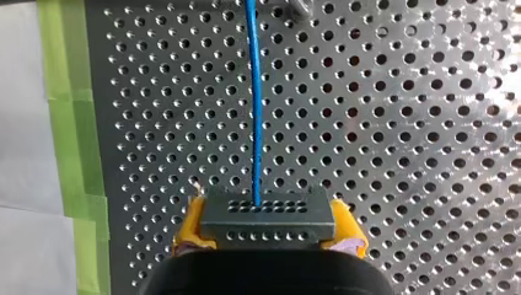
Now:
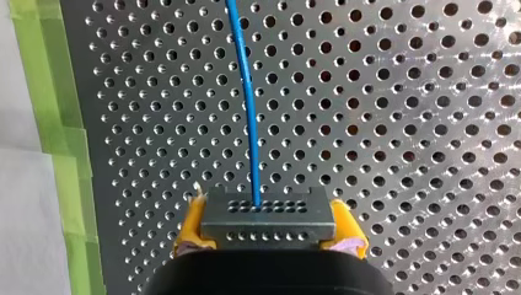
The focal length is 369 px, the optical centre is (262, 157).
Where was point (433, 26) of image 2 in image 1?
[423, 71]
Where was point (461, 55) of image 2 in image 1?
[448, 97]
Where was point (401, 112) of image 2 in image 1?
[395, 146]
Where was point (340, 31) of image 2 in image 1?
[340, 73]
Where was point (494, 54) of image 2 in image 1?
[477, 96]
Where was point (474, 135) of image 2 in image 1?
[462, 168]
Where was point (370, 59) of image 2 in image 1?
[367, 98]
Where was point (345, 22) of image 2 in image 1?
[345, 66]
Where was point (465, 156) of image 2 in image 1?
[454, 187]
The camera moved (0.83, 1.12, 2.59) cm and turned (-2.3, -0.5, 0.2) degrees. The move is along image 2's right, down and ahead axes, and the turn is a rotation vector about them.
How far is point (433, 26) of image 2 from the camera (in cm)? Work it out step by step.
In image 1: (423, 71)
Lens distortion: small
Corrected for the turn = (423, 71) rotated by (2.3, 0.5, -0.2) degrees = (428, 54)
Parallax in y = 54 - 26 = 28 px
Pixels from centre = 54 - 157 = -103 px
Depth = (focal length * move down - pixels from centre * move ahead) / parallax = (369 * 1.12 - (-103) * 2.59) / 28 = (413.28 - (-266.77)) / 28 = 680.05 / 28 = 24.3 cm
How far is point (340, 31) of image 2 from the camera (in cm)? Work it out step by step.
In image 1: (340, 73)
Lens distortion: small
Corrected for the turn = (340, 73) rotated by (2.3, 0.5, -0.2) degrees = (344, 57)
Parallax in y = 57 - 31 = 26 px
Pixels from centre = 57 - 157 = -100 px
Depth = (focal length * move down - pixels from centre * move ahead) / parallax = (369 * 1.12 - (-100) * 2.59) / 26 = (413.28 - (-259)) / 26 = 672.28 / 26 = 25.9 cm
